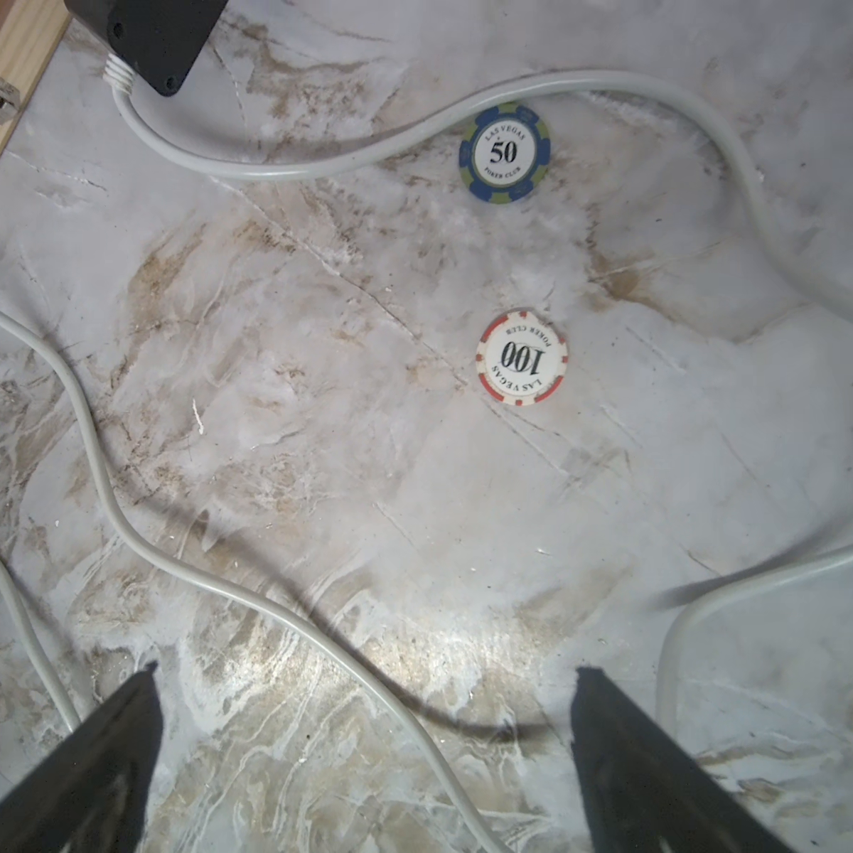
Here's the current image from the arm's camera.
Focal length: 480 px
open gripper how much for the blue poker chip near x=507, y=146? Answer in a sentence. My estimate is 3.9 cm.
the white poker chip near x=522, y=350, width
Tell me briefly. Maybe 4.0 cm.
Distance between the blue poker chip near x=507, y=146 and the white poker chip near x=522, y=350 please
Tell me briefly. Straight line: 8.6 cm.
